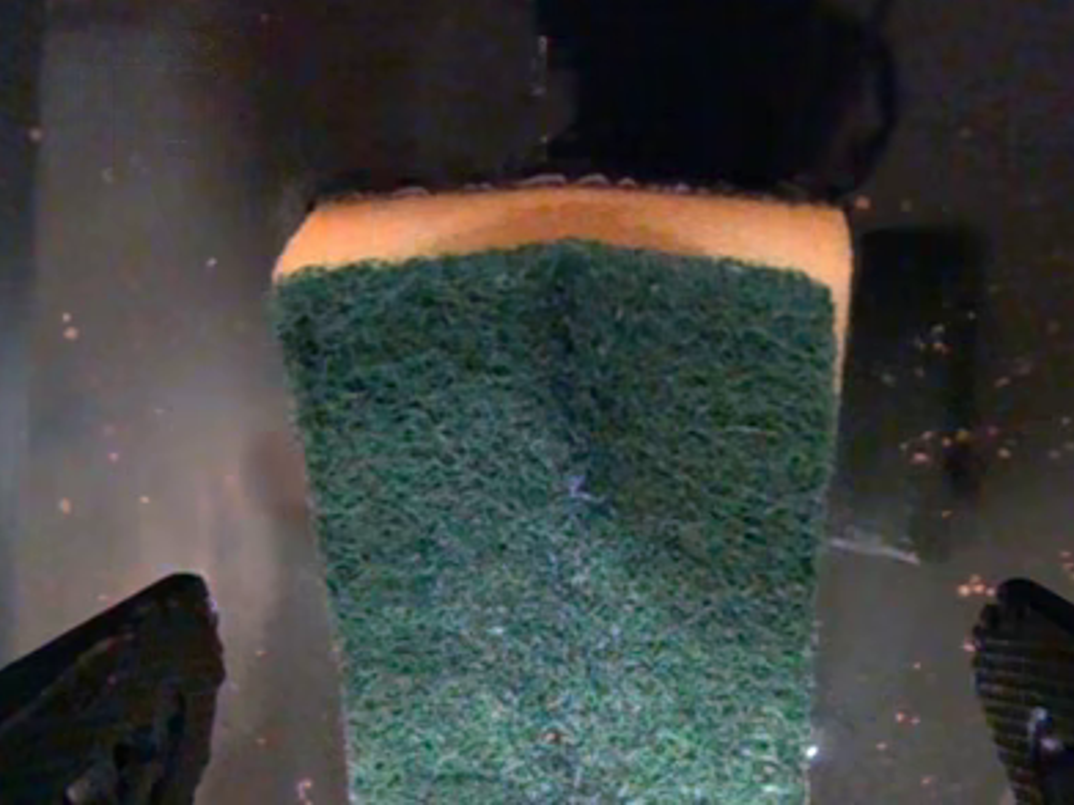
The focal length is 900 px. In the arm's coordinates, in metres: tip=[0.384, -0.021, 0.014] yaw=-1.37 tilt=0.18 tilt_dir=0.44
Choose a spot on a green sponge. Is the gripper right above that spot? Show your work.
Green sponge: pixel (567, 534)
Spot straight below the gripper: (600, 626)
Error right in the image ≈ -0.004 m
Error up in the image ≈ 0.012 m
Image right, in the arm's axes = (cos(yaw), sin(yaw)) = (cos(-1.37), sin(-1.37)) = (0.199, -0.980)
Image up, in the arm's axes = (-sin(yaw), cos(yaw)) = (0.980, 0.199)
Move = error right × image right + error up × image up = -0.004 × (0.199, -0.980) + 0.012 × (0.980, 0.199) = (0.011, 0.006) m
Goal = tip + move = (0.384, -0.021) + (0.011, 0.006) = (0.395, -0.015) m
Length of the move = √(0.011² + 0.006²) = 0.013 m
Lined up (within 0.02 m)? 0.013 < 0.02, so yes
